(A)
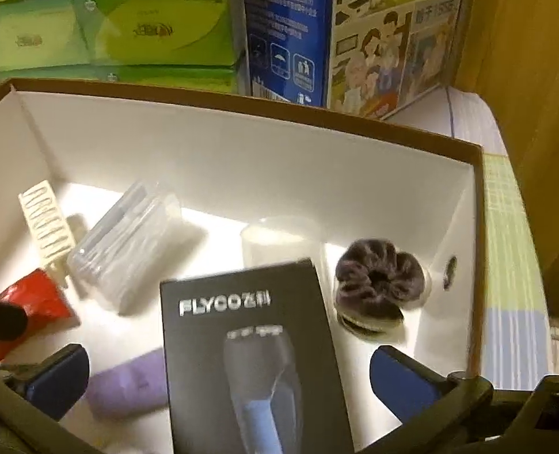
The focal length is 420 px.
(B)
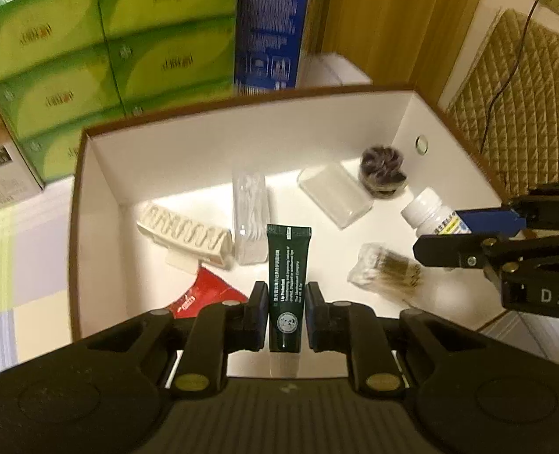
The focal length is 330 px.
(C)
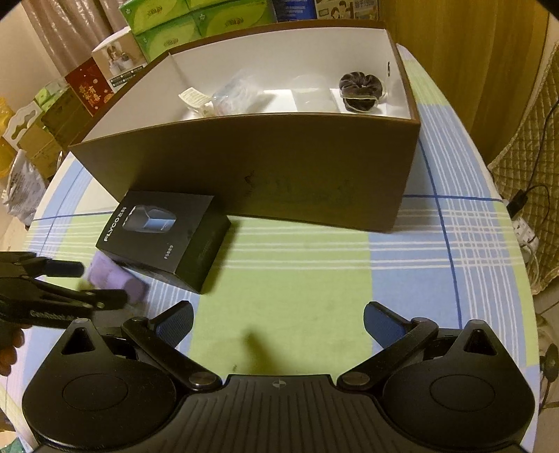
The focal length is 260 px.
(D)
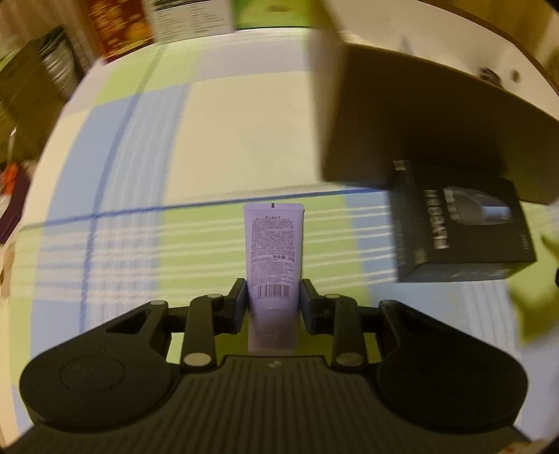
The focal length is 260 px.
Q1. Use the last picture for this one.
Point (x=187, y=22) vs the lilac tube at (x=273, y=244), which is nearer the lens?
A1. The lilac tube at (x=273, y=244).

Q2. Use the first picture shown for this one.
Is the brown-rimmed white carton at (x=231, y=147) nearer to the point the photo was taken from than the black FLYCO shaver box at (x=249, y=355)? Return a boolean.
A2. False

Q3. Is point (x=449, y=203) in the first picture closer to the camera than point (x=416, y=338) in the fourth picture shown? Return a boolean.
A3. False

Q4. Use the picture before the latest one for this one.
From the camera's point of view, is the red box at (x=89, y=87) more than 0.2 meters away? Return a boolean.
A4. True

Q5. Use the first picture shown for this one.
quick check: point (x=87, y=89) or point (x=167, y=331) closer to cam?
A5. Point (x=167, y=331).

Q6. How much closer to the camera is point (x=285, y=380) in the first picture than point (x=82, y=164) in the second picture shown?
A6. 0.042 meters.

